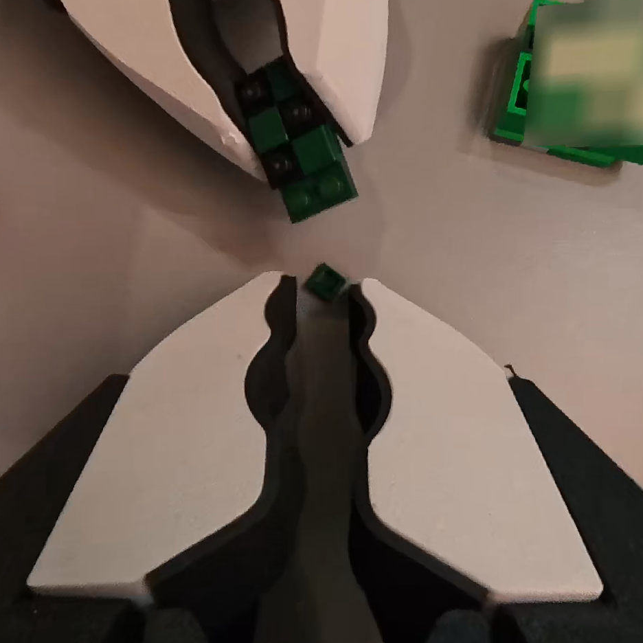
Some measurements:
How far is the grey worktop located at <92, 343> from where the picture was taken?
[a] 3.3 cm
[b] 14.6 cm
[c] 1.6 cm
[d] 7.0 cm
b
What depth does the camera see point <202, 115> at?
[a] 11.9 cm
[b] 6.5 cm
a
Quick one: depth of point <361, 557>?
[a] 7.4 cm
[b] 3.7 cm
a
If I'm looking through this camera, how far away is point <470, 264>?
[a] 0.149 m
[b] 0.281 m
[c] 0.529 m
a
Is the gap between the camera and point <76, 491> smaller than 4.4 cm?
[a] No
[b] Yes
a
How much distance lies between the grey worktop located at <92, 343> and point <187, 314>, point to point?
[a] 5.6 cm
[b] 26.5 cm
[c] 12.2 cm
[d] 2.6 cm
d
